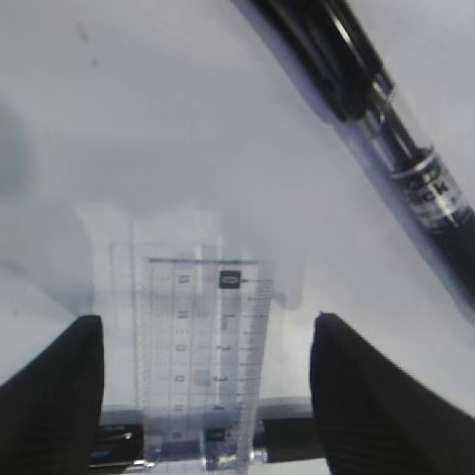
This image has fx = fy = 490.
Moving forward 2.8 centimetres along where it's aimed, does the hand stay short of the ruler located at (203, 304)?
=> nope
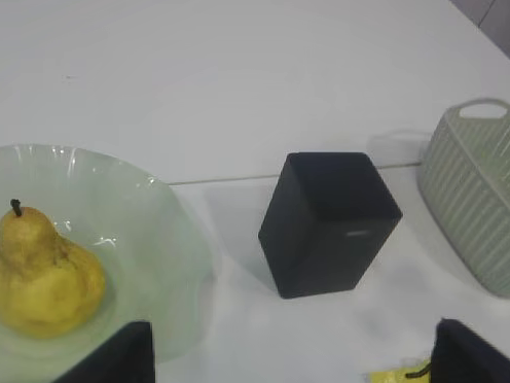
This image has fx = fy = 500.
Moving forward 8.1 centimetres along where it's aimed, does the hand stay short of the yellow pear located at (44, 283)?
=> yep
